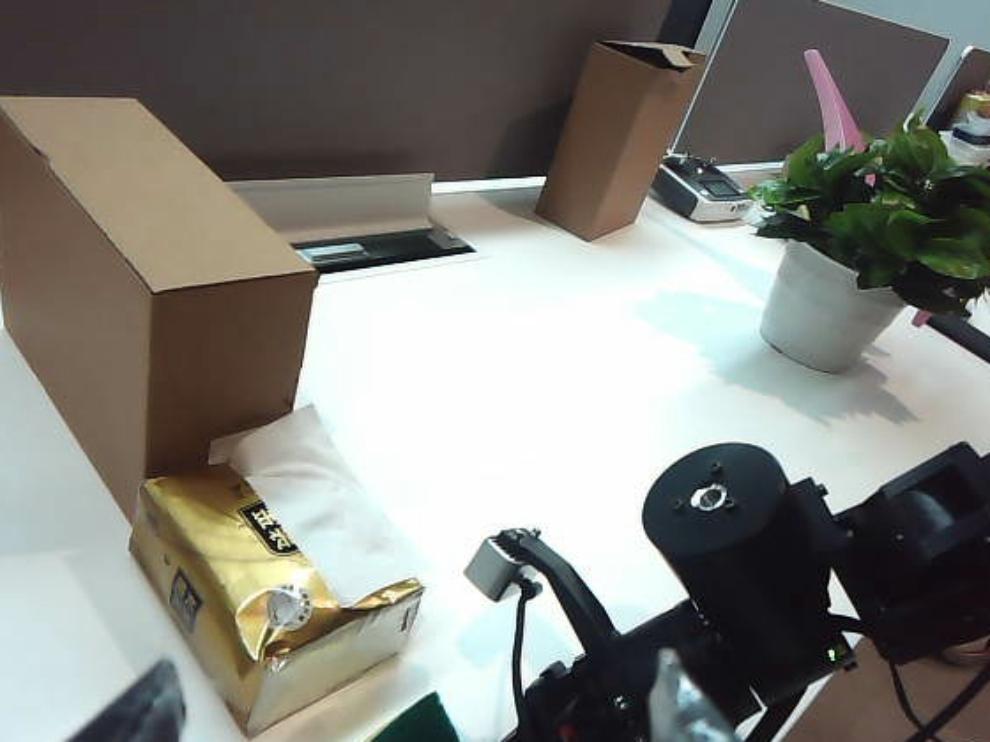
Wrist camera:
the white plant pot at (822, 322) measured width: 12 cm
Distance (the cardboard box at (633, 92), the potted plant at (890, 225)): 35 cm
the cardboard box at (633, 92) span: 25 cm
